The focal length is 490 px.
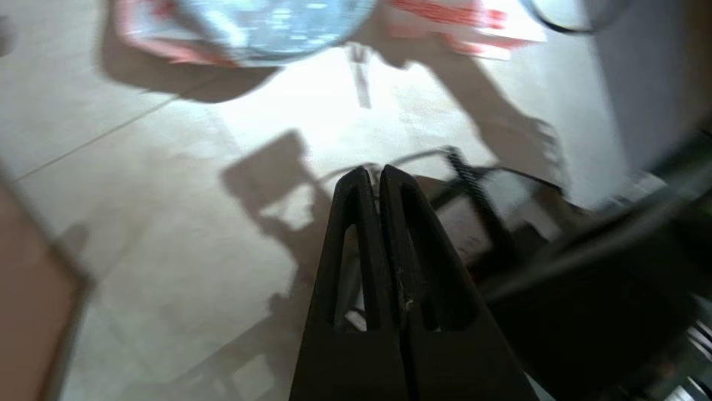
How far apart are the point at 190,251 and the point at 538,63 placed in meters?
0.79

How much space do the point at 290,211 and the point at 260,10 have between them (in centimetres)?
40.6

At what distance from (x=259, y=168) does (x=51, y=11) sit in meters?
0.38

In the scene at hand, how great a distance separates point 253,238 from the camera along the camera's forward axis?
0.85m

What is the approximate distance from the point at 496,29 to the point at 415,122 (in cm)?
21.9

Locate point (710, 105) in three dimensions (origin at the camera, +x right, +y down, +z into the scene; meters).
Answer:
(0.908, -0.243, 1.307)

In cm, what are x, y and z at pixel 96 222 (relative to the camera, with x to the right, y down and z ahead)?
(-39.6, 3.3, 72.9)

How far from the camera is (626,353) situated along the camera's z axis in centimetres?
36.7

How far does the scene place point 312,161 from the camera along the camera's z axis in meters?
0.87

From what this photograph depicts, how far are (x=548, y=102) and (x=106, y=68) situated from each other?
2.824 ft

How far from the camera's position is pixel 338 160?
2.919ft

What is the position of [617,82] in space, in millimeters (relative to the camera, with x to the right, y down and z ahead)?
(592, -270, 1154)

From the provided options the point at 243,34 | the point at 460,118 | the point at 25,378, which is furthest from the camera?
the point at 460,118

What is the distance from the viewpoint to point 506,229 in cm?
71.1

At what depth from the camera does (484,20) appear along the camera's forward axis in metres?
0.90

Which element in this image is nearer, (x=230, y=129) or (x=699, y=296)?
(x=699, y=296)

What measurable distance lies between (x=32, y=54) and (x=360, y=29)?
20.50 inches

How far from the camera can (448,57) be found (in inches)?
37.73

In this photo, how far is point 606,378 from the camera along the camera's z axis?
40.1 cm

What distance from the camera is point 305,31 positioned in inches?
21.91

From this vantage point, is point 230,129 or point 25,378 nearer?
point 25,378

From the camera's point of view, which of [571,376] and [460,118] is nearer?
[571,376]

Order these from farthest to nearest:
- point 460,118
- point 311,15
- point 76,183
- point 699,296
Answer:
point 460,118
point 76,183
point 311,15
point 699,296
